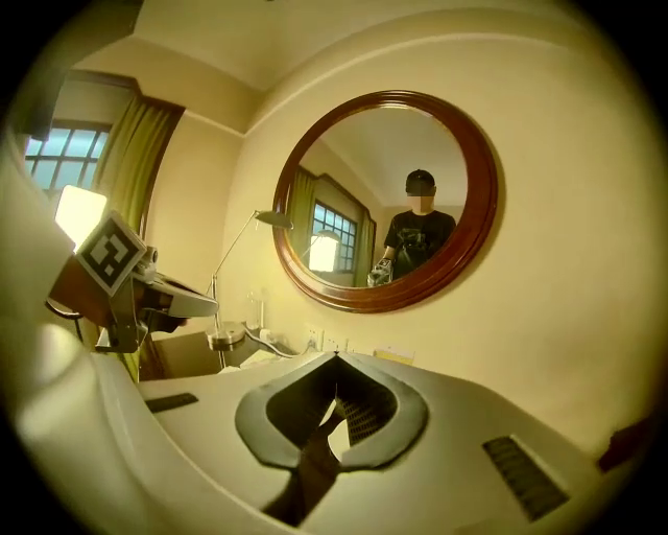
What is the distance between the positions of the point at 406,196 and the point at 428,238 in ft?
0.410

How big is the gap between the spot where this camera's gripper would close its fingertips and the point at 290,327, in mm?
579

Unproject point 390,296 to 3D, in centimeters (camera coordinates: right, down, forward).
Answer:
(13.7, 6.3, 37.7)

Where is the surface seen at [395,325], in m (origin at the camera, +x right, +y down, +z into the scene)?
(0.158, 0.145, 0.391)

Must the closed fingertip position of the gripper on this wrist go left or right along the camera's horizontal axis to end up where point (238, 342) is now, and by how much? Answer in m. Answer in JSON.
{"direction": "left", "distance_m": 0.413}

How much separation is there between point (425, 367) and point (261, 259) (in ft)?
2.626

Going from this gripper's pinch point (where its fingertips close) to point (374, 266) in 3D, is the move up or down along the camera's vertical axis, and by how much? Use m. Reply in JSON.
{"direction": "up", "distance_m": 0.064}

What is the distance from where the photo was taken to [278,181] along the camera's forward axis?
65.5cm

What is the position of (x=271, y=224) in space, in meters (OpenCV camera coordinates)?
(-0.178, -0.131, 0.411)

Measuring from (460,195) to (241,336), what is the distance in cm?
91.5

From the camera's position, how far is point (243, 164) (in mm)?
986

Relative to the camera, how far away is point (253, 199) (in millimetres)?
845

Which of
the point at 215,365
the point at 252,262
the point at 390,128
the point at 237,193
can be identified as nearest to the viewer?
the point at 390,128

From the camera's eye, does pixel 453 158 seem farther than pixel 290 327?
No

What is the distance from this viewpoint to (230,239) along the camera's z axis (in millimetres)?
1019

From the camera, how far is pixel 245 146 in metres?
1.014

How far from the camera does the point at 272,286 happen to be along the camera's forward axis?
2.282ft

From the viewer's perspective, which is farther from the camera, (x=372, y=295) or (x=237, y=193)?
(x=237, y=193)

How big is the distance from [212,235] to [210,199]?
0.288 m

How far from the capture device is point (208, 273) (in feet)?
3.403

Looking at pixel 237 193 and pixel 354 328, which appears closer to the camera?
pixel 354 328

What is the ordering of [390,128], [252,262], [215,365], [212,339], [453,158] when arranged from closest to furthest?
[453,158]
[390,128]
[215,365]
[212,339]
[252,262]

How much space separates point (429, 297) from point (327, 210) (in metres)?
0.407

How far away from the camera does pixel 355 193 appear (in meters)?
0.450

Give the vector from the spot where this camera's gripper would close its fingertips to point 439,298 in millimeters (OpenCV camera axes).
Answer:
(254, 12, 224)

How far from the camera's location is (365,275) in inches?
16.78

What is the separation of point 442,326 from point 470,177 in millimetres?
366
